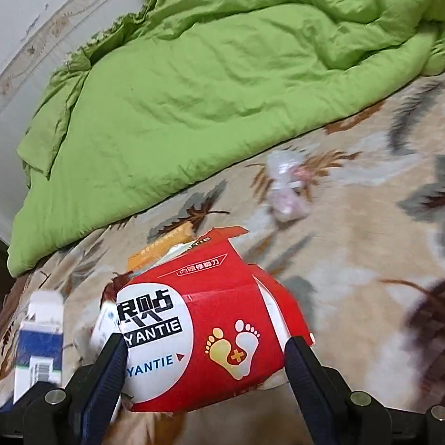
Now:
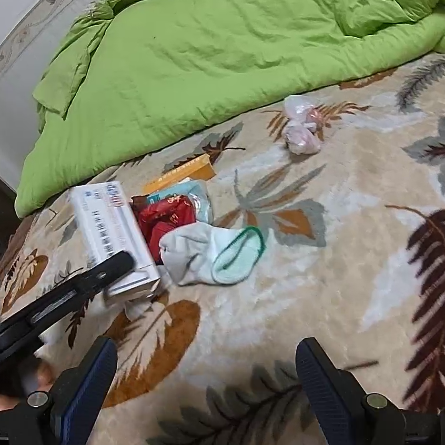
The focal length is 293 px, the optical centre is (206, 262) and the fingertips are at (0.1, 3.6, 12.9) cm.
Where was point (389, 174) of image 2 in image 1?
[383, 239]
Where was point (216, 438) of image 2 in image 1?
out of view
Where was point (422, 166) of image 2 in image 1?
[419, 225]
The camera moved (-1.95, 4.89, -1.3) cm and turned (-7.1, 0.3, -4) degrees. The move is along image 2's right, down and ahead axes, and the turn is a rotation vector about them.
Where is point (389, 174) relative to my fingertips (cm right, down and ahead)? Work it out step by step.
Same point in image 1: (383, 239)
Lens distortion: too large to triangulate
Estimated depth ~ 23.3 cm
Right of the camera ~ 17.7 cm
Down from the camera ~ -8.5 cm
From the fingertips = (right, down, depth) - fingertips = (17.7, -8.5, 23.3) - (0.1, 3.6, 12.9) = (17.6, -12.1, 10.4) cm
If I closed now, would that point be between the fingertips? no
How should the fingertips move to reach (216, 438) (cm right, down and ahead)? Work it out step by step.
Same point in image 1: out of view, so can't triangulate
Estimated depth ~ 17.8 cm
Right of the camera ~ 0.7 cm
Down from the camera ~ 12.2 cm
From the fingertips = (right, down, depth) - fingertips = (0.7, 12.2, 17.8) - (0.1, 3.6, 12.9) = (0.6, 8.6, 4.9) cm
If I closed now, would that point be between the fingertips? no
